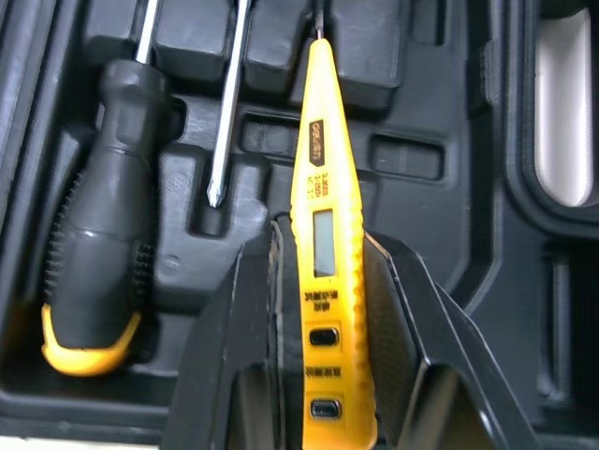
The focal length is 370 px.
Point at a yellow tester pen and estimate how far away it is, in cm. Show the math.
Location: (323, 254)
Edge pixels: (293, 233), (362, 229)
Size in the image = sqrt((362 - 293)^2 + (233 - 229)^2) = 69 px
Physical size ≈ 1.7 cm
Depth = focal length * physical size / size in the image = 370 * 1.7 / 69 = 9.1 cm
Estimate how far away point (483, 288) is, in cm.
10.0
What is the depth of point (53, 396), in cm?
8.4
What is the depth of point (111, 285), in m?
0.088
